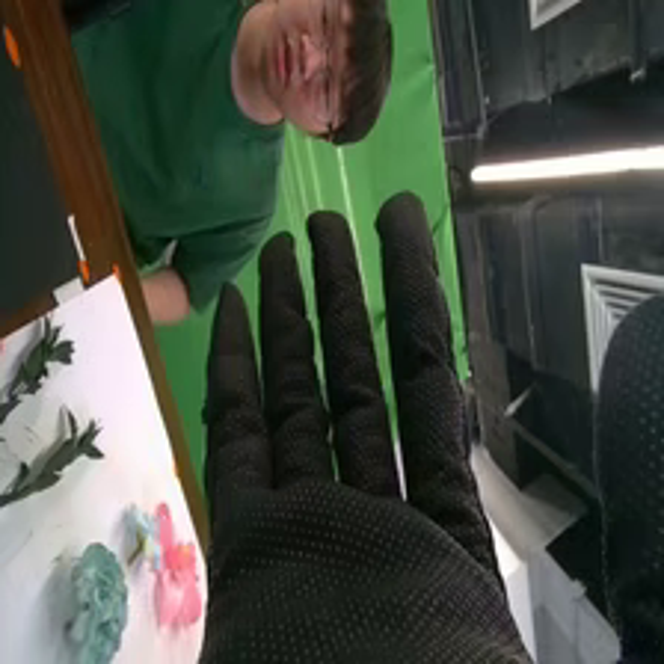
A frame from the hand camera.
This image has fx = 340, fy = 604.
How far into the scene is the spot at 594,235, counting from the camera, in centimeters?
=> 196.0 cm or so.
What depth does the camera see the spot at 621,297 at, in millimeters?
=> It's about 1776 mm away.
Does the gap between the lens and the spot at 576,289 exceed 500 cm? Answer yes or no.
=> No.
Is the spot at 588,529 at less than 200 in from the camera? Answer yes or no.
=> Yes.
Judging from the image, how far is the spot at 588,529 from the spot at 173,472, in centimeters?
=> Roughly 344.8 cm in a straight line.
